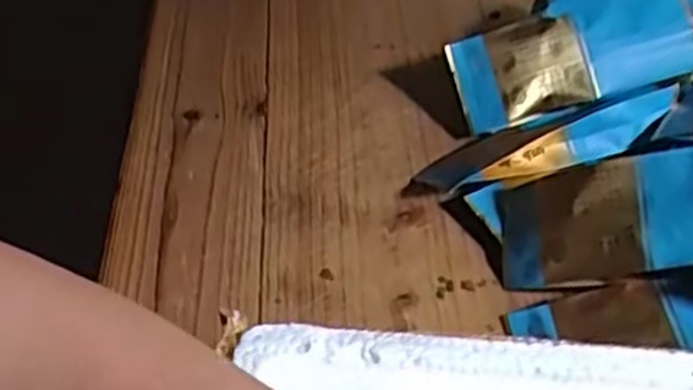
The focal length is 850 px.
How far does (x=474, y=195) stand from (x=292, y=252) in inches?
4.11

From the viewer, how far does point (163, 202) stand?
474 mm

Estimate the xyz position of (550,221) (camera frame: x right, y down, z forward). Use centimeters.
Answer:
(9.9, 1.4, 44.5)

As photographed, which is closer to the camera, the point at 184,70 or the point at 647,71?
the point at 647,71

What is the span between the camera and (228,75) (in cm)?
58.7

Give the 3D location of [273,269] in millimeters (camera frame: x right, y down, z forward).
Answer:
(-39, 39, 445)

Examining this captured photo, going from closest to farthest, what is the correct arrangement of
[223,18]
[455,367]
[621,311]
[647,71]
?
[455,367]
[621,311]
[647,71]
[223,18]

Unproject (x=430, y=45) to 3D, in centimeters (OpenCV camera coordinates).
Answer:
(5.8, -10.7, 63.6)

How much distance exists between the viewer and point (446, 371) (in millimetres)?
352

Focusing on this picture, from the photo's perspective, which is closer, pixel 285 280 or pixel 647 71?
pixel 285 280

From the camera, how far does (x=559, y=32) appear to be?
519mm

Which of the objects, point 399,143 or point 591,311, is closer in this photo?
point 591,311

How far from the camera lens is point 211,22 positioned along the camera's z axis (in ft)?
2.160

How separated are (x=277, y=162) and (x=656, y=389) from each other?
239 mm

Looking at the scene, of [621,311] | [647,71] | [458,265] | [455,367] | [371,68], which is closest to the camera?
[455,367]

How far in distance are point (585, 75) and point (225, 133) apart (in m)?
0.209

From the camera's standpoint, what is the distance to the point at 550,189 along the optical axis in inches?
17.89

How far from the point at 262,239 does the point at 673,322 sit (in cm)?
19.9

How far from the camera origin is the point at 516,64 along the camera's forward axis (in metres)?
0.522

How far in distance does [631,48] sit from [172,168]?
26.9 cm

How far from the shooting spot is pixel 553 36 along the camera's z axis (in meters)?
0.518

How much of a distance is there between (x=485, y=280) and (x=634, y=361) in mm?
107

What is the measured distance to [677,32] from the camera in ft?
1.689
